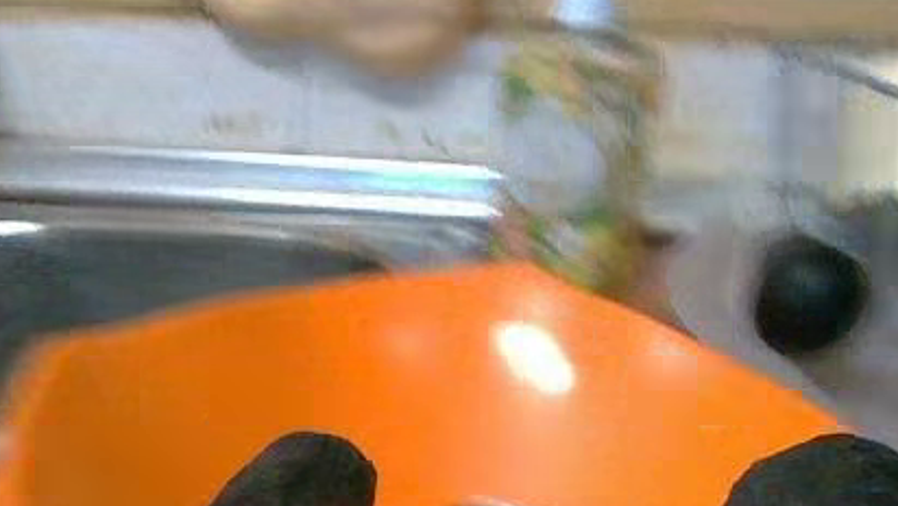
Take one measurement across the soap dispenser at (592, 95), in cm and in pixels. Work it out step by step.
Actual size ≈ 7.8 cm
Edge pixels: (502, 85), (654, 102)
Apparent size = √((654 - 502)² + (102 - 85)²) = 153 px
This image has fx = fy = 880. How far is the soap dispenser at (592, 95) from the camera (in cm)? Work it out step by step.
Distance from the camera = focal length × actual size / apparent size = 880 × 7.8 / 153 = 44.9 cm
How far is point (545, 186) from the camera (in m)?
0.454
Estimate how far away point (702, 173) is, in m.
0.561
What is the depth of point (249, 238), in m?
0.525
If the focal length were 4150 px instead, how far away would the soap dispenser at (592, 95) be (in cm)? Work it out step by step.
Distance from the camera = focal length × actual size / apparent size = 4150 × 7.8 / 153 = 211.6 cm
